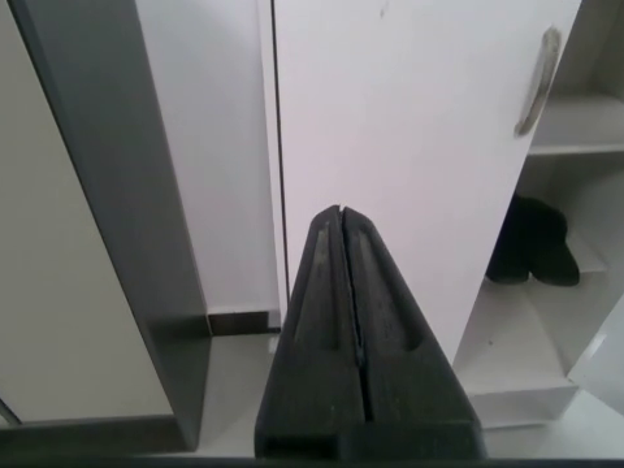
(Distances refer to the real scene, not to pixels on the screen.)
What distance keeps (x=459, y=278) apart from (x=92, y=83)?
18.66 inches

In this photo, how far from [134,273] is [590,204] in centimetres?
69.3

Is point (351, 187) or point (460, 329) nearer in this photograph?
point (351, 187)

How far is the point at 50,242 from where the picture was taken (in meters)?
0.452

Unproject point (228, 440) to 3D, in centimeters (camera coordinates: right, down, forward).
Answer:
(-16.1, 39.6, 80.6)

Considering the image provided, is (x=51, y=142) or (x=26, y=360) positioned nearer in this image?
(x=51, y=142)

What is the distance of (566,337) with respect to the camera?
2.447ft

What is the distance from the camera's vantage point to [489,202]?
47.0cm

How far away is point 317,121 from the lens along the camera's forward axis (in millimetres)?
395

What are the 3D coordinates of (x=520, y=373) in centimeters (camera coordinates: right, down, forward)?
(36.9, 24.7, 74.8)

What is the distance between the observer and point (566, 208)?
2.433 ft

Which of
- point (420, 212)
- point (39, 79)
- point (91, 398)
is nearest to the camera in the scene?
point (39, 79)

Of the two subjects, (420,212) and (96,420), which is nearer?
(420,212)

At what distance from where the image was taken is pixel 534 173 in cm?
77.7

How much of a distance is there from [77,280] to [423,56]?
1.445 feet

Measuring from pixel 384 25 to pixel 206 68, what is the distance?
0.356 meters

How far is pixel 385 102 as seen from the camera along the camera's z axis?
39.0 centimetres

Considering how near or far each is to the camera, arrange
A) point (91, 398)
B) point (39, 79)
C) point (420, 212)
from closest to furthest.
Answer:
1. point (39, 79)
2. point (420, 212)
3. point (91, 398)

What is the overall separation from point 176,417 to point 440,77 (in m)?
0.642

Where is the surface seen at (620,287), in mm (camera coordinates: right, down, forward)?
(450, 79, 619)

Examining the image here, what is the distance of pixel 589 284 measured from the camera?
0.685m

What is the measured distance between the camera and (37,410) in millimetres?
649

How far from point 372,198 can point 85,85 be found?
0.305 m
